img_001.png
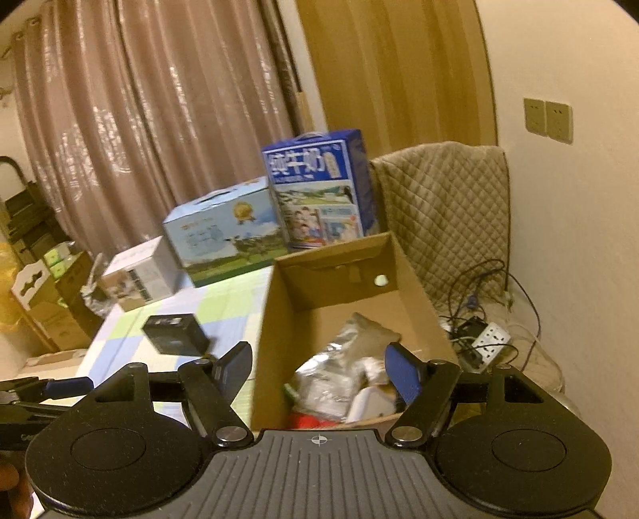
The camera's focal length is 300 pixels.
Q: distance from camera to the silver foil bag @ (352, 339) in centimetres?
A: 43 centimeters.
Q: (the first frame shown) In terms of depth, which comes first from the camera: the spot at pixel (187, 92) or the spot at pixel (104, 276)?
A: The spot at pixel (104, 276).
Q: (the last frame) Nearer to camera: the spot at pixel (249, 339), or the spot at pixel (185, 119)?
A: The spot at pixel (249, 339).
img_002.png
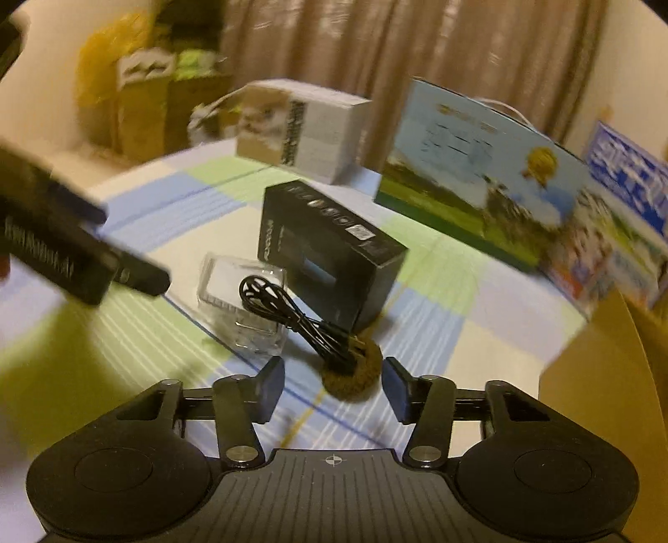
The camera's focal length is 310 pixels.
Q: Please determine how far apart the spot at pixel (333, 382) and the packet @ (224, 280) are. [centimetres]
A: 10 centimeters.
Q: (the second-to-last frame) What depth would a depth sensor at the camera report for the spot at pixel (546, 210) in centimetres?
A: 60 centimeters.
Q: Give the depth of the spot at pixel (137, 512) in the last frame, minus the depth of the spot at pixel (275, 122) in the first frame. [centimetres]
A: -133 centimeters.
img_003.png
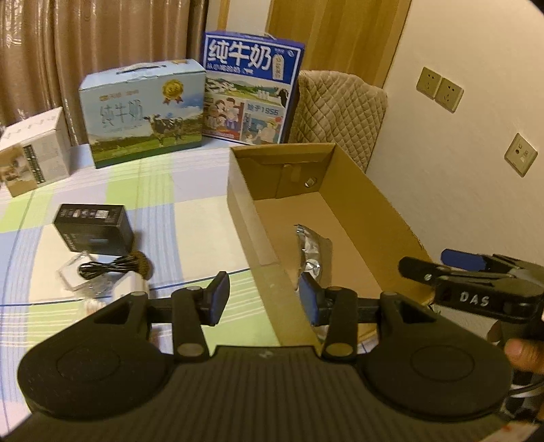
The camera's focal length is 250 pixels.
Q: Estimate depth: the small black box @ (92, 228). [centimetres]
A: 32 centimeters.
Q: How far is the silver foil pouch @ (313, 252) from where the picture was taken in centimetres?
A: 37 centimeters.
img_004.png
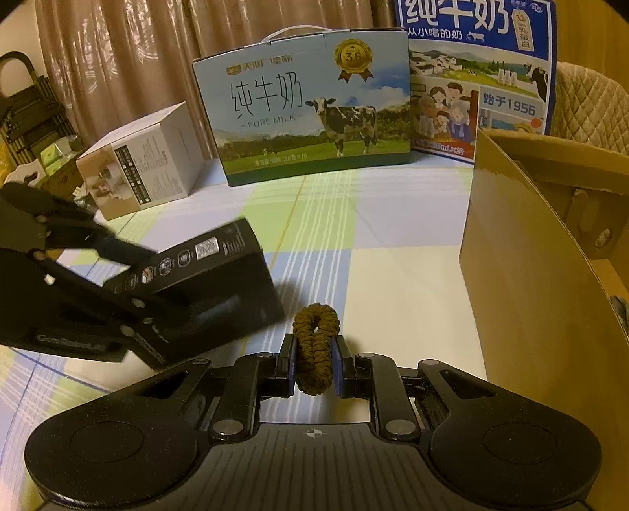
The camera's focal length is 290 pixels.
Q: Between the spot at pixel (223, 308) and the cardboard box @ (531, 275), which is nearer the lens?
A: The cardboard box @ (531, 275).
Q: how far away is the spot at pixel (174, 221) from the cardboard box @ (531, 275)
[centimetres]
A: 42 centimeters.
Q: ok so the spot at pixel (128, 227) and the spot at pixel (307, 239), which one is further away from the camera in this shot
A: The spot at pixel (128, 227).
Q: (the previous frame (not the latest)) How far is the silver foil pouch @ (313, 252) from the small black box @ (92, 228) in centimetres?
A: 34 centimeters.
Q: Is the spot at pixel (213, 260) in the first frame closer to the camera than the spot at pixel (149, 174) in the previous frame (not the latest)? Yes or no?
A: No.
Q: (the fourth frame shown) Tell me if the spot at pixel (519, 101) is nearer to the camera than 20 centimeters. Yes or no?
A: No.
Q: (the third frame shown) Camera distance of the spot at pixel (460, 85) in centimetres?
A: 53 centimeters.
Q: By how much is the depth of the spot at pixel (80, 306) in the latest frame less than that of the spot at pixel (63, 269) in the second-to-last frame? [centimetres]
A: 18 centimeters.
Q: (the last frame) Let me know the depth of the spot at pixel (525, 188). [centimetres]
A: 11 centimeters.
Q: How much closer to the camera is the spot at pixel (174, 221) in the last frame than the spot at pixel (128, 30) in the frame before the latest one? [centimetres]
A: 54 centimeters.
